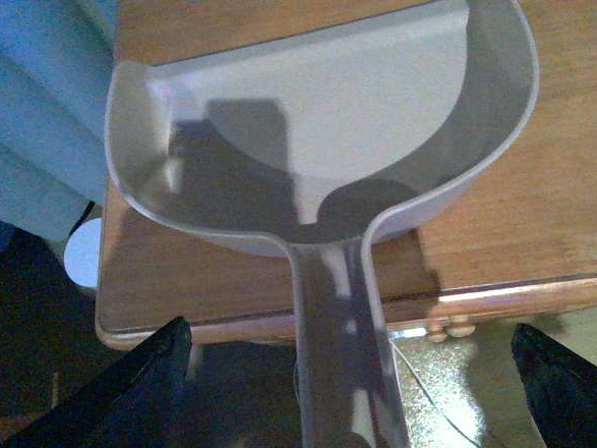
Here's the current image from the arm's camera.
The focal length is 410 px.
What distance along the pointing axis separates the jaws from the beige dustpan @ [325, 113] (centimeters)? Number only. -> 17.8
